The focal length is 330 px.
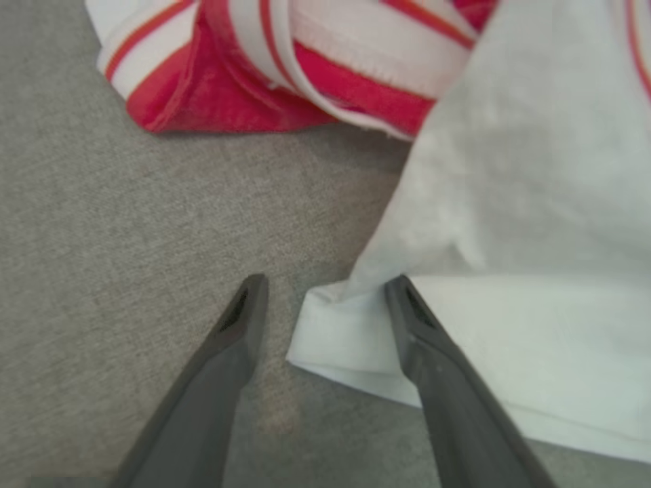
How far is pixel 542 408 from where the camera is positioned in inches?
3.66

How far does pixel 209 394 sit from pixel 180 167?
0.07 metres

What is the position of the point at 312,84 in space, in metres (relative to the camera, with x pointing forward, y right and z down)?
(0.076, -0.003, -0.036)

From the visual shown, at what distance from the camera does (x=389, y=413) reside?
3.82 inches

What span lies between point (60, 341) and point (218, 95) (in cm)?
8.3

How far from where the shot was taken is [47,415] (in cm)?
9.1

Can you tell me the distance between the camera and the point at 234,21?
74 mm

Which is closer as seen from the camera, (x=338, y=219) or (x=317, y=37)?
(x=317, y=37)

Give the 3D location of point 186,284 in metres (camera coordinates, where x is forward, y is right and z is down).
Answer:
(0.099, -0.041, 0.012)

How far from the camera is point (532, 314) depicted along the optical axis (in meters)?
0.10

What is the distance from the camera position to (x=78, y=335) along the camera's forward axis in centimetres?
9.5

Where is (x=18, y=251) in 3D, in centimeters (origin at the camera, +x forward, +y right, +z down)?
(9.8, -9.1, 0.2)

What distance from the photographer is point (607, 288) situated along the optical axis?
0.10 meters

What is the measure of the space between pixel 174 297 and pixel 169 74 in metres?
0.06

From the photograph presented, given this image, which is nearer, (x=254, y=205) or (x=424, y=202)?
(x=424, y=202)

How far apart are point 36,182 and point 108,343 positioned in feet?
0.18

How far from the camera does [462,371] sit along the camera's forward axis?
6.8 cm

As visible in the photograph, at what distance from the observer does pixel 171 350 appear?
0.10 meters

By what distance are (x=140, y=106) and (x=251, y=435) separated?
101 millimetres

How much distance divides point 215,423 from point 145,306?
0.147ft

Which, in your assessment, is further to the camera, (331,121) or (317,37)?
(331,121)
